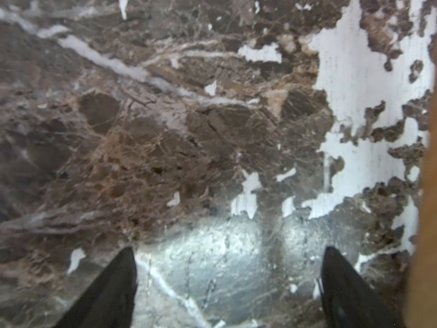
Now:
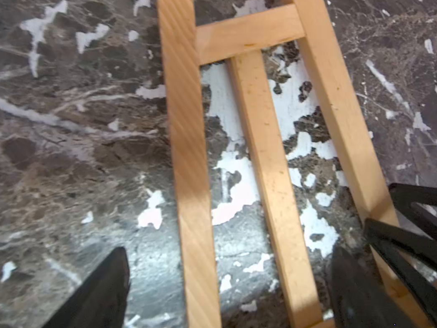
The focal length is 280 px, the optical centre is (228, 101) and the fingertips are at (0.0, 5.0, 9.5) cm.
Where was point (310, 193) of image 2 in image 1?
[413, 189]
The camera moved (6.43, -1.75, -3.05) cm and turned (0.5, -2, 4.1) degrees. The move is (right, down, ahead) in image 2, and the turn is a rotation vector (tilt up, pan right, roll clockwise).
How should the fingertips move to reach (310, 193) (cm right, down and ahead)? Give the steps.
Match in image 1: (413, 189)
Lens distortion: small
Corrected for the turn = (413, 189) rotated by (-0.5, 2, -4.1) degrees = (434, 180)
Parallax in x = 434 - 310 = 124 px
Pixels from centre = 434 - 228 = 206 px
Depth = (focal length × move right - pixels from centre × move ahead) / parallax = (280 × 6.43 - 206 × (-3.05)) / 124 = (1800.4 - (-628.3)) / 124 = 2428.7 / 124 = 19.6 cm
Right of the camera ≈ 5.8 cm
Down from the camera ≈ 6.1 cm
Offset = (right, down, depth) - fingertips = (5.8, 6.1, 19.6) - (0.0, 5.0, 9.5) = (5.8, 1.1, 10.1) cm
Between the fingers? no
